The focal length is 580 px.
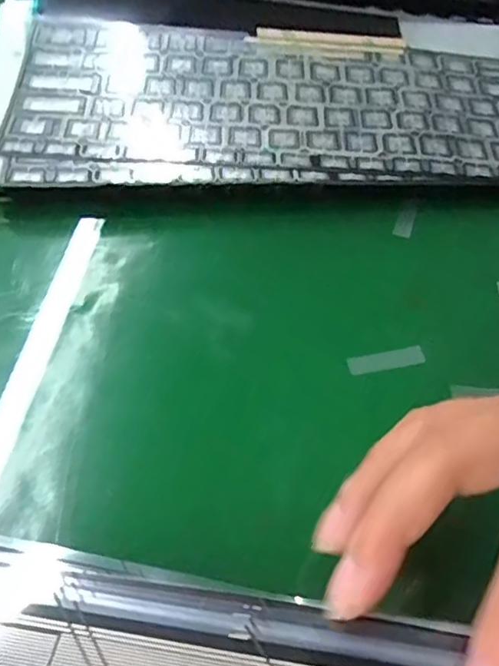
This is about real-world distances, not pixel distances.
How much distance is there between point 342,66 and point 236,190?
11.2cm

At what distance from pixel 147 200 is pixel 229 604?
0.18 metres

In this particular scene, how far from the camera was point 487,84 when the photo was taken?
1.087 ft

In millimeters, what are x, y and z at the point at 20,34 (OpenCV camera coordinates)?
(-116, -151, 324)

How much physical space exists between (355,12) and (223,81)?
0.347 ft

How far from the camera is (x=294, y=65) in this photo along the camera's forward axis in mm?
324

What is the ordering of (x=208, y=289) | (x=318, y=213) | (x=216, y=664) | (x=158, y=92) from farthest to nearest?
(x=158, y=92) > (x=318, y=213) > (x=208, y=289) > (x=216, y=664)

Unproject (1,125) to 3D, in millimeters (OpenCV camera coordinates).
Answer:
(-112, -94, 286)

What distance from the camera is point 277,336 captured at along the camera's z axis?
23.9cm

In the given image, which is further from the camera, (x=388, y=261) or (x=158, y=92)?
(x=158, y=92)

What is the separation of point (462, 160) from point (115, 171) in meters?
0.17

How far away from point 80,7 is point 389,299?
234mm

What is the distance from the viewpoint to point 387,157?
29.0cm

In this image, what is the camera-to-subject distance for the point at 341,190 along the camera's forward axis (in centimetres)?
27.8

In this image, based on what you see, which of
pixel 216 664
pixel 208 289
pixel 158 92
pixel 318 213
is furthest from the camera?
pixel 158 92

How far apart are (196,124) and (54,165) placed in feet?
0.23

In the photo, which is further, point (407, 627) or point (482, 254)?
point (482, 254)

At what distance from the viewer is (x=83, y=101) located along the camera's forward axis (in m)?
0.30

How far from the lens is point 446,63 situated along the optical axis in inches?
13.22

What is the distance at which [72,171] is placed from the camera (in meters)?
0.27

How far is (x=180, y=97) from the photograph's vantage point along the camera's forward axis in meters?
0.31

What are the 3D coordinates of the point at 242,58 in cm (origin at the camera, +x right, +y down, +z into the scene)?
(-0.2, -14.5, 32.5)

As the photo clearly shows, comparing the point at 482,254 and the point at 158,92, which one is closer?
the point at 482,254
